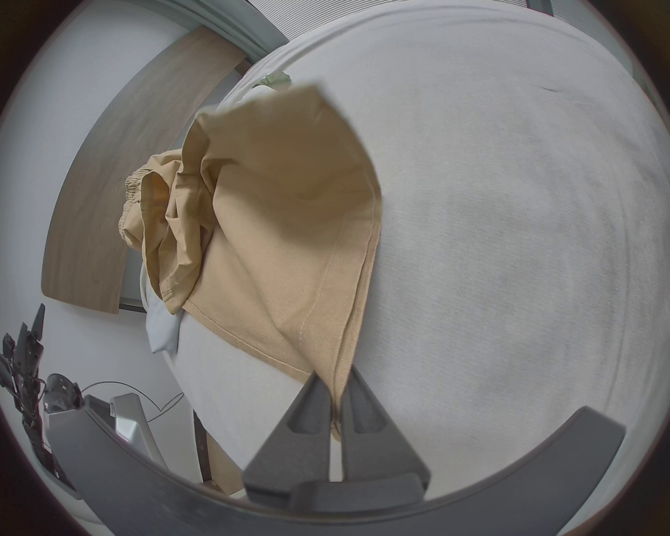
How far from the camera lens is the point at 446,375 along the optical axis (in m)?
0.07

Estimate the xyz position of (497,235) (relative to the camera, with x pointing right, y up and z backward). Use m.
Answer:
(0.087, 0.018, -0.074)

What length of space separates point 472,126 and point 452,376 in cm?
16.0

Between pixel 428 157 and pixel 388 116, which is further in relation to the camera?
pixel 388 116

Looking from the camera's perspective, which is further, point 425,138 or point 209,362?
point 209,362

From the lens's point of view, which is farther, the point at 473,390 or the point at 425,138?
the point at 425,138

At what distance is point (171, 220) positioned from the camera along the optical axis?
0.15m

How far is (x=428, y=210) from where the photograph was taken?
9.7 cm

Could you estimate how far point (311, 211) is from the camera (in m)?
0.12

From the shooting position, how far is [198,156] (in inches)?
4.94

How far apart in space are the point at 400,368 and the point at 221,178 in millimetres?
193

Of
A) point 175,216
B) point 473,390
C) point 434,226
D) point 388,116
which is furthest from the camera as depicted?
point 175,216

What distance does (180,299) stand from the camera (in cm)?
19.2

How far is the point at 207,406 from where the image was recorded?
0.539 ft

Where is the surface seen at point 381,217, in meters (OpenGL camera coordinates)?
(0.030, 0.031, -0.108)

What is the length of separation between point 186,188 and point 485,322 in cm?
25.8

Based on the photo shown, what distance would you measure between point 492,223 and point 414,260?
0.164ft

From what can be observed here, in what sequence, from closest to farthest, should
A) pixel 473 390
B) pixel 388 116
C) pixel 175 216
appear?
1. pixel 473 390
2. pixel 388 116
3. pixel 175 216

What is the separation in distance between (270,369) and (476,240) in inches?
6.26

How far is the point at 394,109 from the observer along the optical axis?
0.399 feet

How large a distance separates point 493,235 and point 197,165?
237 millimetres

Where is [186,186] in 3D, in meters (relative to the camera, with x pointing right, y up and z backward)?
(-0.150, 0.084, -0.143)

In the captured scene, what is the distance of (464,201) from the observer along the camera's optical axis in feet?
0.28
